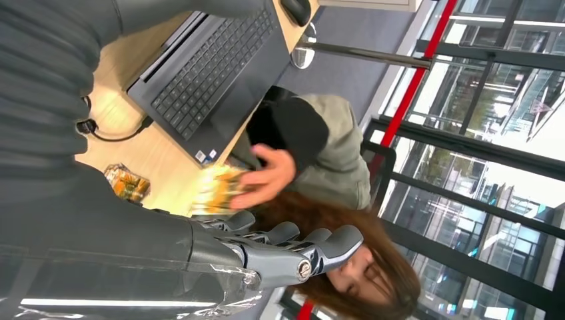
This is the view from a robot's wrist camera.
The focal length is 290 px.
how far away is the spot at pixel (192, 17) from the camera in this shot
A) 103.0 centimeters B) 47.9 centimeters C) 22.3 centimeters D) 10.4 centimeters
B) 47.9 centimeters
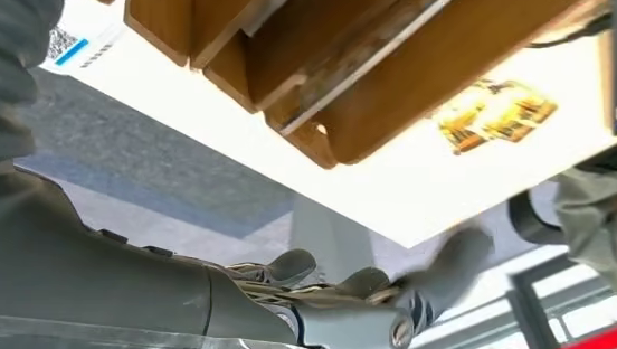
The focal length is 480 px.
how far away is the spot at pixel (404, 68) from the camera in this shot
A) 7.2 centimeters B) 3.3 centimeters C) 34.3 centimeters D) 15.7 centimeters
D) 15.7 centimeters
